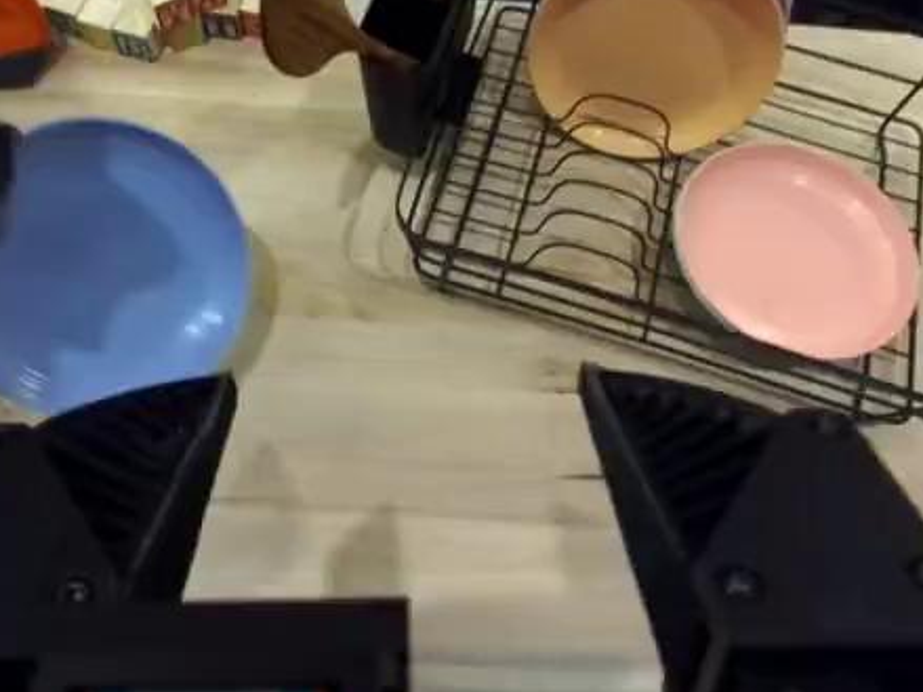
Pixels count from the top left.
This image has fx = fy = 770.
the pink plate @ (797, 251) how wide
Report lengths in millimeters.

182 millimeters

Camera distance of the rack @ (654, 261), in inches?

23.4 inches

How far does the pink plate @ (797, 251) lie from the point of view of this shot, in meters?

0.575 meters

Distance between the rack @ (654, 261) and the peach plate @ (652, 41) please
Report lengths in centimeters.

16.3 centimeters

